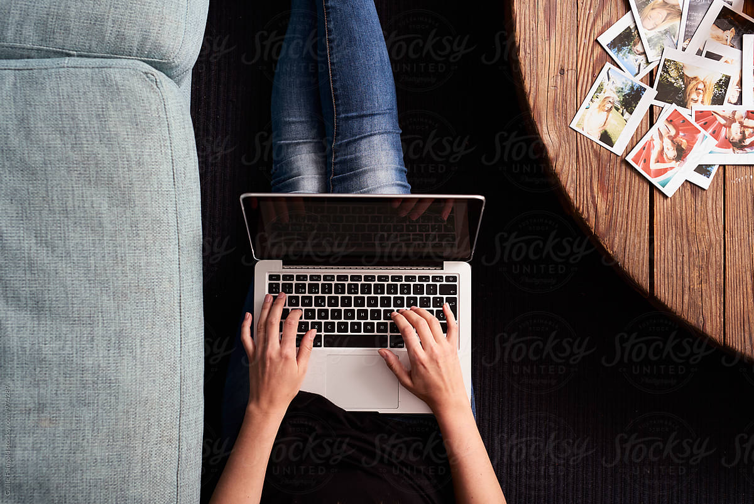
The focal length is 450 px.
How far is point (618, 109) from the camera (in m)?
0.831
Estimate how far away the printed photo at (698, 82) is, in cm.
83.1
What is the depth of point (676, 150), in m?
0.823
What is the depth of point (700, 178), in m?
0.817
